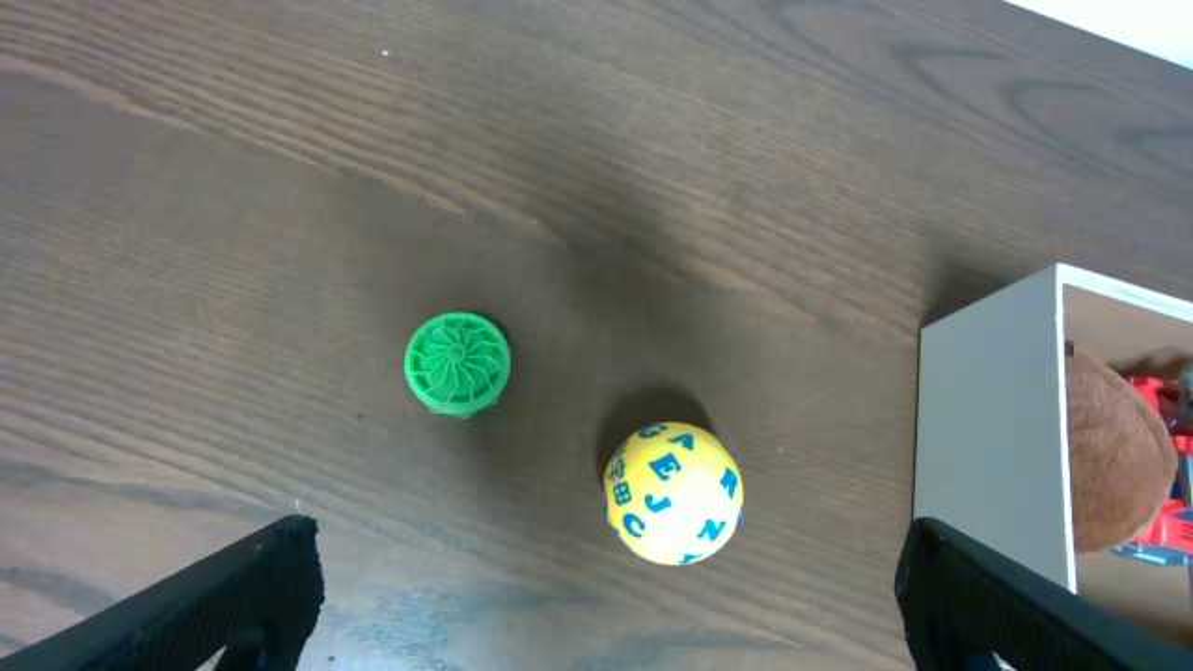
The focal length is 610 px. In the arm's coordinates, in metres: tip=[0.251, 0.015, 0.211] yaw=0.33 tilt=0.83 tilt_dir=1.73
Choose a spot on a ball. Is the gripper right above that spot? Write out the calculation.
Ball: pixel (673, 476)
Where the gripper would land: (512, 556)
Gap right in the image ≈ 0.064 m
Gap up in the image ≈ 0.033 m
Image right, in the arm's axes = (cos(yaw), sin(yaw)) = (cos(0.33), sin(0.33)) = (0.946, 0.324)
Image up, in the arm's axes = (-sin(yaw), cos(yaw)) = (-0.324, 0.946)
Move = gap right × image right + gap up × image up = 0.064 × (0.946, 0.324) + 0.033 × (-0.324, 0.946) = (0.050, 0.052) m
New position = tip + move = (0.251, 0.015) + (0.050, 0.052) = (0.301, 0.067) m
Length of the move = √(0.050² + 0.052²) = 0.072 m
Lined up (within 0.02 m)? 0.072 ≥ 0.02, so no
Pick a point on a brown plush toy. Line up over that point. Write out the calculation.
Brown plush toy: pixel (1121, 444)
Where the gripper would land: (512, 556)
Gap right in the image ≈ 0.280 m
Gap up in the image ≈ 0.052 m
Image right, in the arm's axes = (cos(yaw), sin(yaw)) = (cos(0.33), sin(0.33)) = (0.946, 0.324)
Image up, in the arm's axes = (-sin(yaw), cos(yaw)) = (-0.324, 0.946)
Move = gap right × image right + gap up × image up = 0.280 × (0.946, 0.324) + 0.052 × (-0.324, 0.946) = (0.248, 0.140) m
New position = tip + move = (0.251, 0.015) + (0.248, 0.140) = (0.499, 0.155) m
Length of the move = √(0.248² + 0.140²) = 0.285 m
Lined up before the move (within 0.02 m)? 0.285 ≥ 0.02, so no
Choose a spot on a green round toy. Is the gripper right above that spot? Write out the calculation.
Green round toy: pixel (457, 351)
Where the gripper would land: (512, 556)
Gap right in the image ≈ -0.034 m
Gap up in the image ≈ 0.096 m
Image right, in the arm's axes = (cos(yaw), sin(yaw)) = (cos(0.33), sin(0.33)) = (0.946, 0.324)
Image up, in the arm's axes = (-sin(yaw), cos(yaw)) = (-0.324, 0.946)
Move = gap right × image right + gap up × image up = -0.034 × (0.946, 0.324) + 0.096 × (-0.324, 0.946) = (-0.063, 0.080) m
New position = tip + move = (0.251, 0.015) + (-0.063, 0.080) = (0.188, 0.095) m
Length of the move = √((-0.063)² + 0.080²) = 0.102 m
Lined up (within 0.02 m)? 0.102 ≥ 0.02, so no
